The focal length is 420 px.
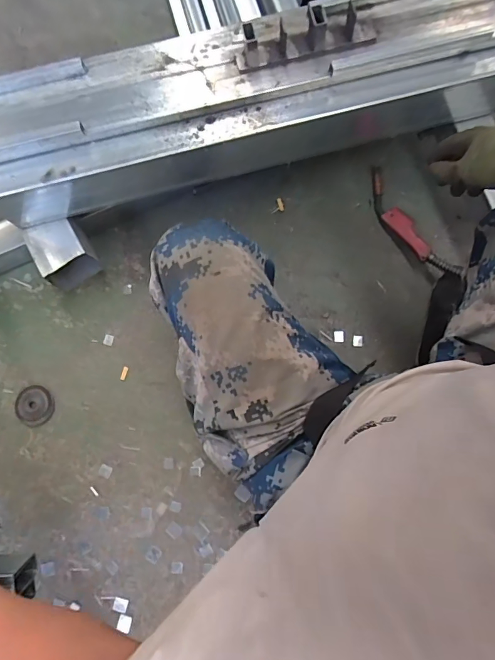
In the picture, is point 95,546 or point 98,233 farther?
point 98,233

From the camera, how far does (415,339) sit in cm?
90.7

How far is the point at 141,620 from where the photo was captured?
851 mm

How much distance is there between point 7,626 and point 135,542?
58.3 cm

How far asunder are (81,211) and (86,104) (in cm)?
19.7

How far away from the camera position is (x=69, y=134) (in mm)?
713

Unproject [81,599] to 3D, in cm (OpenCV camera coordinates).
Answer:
(-34.5, 56.1, 86.7)

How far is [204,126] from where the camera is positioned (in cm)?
74.3

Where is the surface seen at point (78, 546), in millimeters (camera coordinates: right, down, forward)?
(-361, 462, 889)

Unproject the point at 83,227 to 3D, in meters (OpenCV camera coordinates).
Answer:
(-0.380, -0.237, 0.966)

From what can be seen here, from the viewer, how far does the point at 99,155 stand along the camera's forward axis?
74.0cm

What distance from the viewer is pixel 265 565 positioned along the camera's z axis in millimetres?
222

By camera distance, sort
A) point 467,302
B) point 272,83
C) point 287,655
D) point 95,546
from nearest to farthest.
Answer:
1. point 287,655
2. point 467,302
3. point 272,83
4. point 95,546

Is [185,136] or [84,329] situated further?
[84,329]

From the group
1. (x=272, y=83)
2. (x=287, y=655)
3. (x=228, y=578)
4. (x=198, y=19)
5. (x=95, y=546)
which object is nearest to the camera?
(x=287, y=655)

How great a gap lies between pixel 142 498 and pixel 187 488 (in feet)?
0.34

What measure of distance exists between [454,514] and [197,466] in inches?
30.57

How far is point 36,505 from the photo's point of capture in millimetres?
913

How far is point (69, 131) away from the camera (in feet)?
2.33

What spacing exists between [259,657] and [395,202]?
3.200 feet

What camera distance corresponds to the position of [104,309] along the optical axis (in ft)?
3.24

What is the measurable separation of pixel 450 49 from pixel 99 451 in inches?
40.59

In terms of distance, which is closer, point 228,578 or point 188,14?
point 228,578
